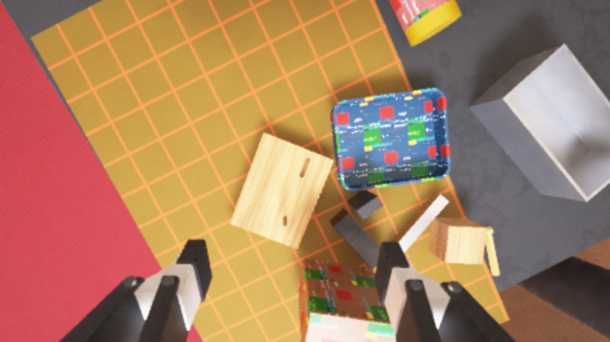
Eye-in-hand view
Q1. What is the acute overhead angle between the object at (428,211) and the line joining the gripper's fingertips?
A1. 52°.

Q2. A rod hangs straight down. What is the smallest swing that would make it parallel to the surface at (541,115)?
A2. 90°.

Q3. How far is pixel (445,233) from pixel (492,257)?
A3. 8.7 centimetres.

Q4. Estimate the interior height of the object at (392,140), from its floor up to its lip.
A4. 2.3 centimetres.

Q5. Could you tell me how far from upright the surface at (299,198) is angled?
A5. 90°.

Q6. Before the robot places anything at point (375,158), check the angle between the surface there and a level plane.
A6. 0°.

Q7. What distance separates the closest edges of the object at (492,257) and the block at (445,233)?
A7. 0.6 centimetres.

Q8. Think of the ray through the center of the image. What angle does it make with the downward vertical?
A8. 5°.

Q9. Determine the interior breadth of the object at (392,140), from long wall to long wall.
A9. 9.1 centimetres.

